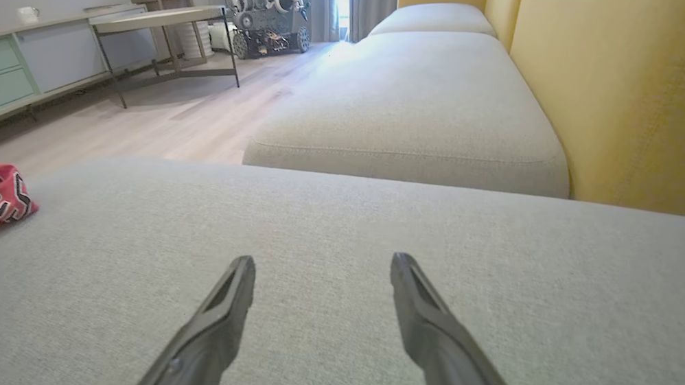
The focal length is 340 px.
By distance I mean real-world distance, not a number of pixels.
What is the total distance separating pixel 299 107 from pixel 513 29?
1.11 meters

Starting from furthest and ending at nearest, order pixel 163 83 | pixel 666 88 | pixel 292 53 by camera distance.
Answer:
pixel 292 53 → pixel 163 83 → pixel 666 88

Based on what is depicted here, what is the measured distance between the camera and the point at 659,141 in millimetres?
428

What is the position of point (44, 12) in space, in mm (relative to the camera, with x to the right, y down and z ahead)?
(-1840, -1128, 2044)

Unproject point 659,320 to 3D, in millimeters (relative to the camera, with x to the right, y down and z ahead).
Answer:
(204, 82, 214)

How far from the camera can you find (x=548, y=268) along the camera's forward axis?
257mm

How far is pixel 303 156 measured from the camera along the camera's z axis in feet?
1.96

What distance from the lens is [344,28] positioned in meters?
3.68

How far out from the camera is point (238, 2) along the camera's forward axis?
336.1 cm

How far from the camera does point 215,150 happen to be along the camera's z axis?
146.3 centimetres

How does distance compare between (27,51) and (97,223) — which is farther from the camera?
(27,51)

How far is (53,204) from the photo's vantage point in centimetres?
38.3

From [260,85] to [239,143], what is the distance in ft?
3.22

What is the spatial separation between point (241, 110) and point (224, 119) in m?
0.14

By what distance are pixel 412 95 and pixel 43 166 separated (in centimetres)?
161.0

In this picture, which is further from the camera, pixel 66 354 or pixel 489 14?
pixel 489 14

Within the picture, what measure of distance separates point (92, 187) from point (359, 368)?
1.387 feet

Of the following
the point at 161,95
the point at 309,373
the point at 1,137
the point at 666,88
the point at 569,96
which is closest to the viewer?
the point at 309,373

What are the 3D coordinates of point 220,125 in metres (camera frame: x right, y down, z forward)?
(-0.612, -0.333, 1.711)

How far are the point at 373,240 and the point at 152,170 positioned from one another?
1.119 feet

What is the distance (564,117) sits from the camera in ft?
2.11

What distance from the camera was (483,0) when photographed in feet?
7.99

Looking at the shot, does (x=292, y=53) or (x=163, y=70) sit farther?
(x=292, y=53)
